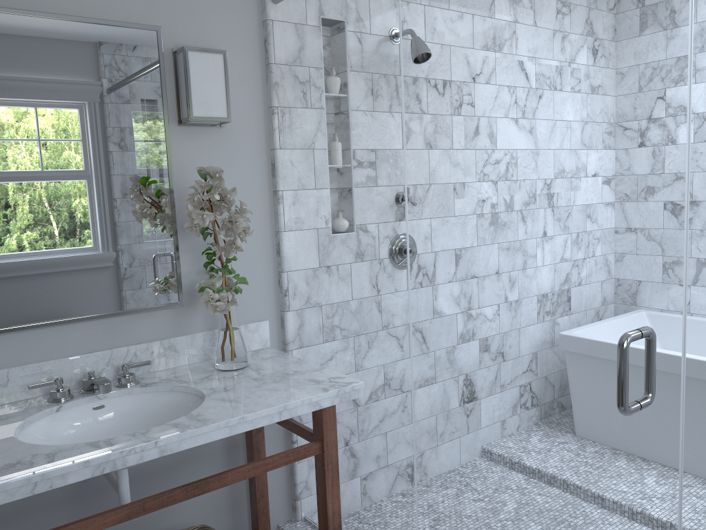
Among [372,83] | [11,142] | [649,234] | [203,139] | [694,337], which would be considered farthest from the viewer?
[372,83]

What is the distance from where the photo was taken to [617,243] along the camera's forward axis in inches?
203

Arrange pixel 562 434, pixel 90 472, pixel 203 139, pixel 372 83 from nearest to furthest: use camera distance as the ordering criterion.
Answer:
pixel 90 472, pixel 203 139, pixel 562 434, pixel 372 83

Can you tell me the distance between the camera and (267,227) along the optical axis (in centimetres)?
244

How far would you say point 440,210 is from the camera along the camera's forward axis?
488cm

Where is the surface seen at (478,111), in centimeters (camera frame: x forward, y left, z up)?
(523, -107, 131)

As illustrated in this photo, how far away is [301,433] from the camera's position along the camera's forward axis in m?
2.07

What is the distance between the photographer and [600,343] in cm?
421

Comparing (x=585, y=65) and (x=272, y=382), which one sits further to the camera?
(x=585, y=65)

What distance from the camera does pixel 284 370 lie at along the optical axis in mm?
2125

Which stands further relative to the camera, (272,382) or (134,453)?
(272,382)

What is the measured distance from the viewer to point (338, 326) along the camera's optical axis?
471 centimetres

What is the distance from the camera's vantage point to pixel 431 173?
5017 millimetres

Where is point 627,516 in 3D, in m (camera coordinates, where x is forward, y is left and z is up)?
(3.39, -1.52, -1.39)

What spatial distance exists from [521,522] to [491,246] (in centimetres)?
207

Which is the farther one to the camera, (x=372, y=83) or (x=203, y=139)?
(x=372, y=83)

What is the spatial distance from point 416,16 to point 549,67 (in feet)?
4.17

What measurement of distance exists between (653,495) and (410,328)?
1.80 meters

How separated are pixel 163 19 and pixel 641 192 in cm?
434

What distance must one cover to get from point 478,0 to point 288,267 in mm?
4154

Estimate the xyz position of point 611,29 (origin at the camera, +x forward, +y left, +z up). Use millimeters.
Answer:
(5695, -2411, 2193)

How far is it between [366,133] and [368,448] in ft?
8.53

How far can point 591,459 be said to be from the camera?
386cm
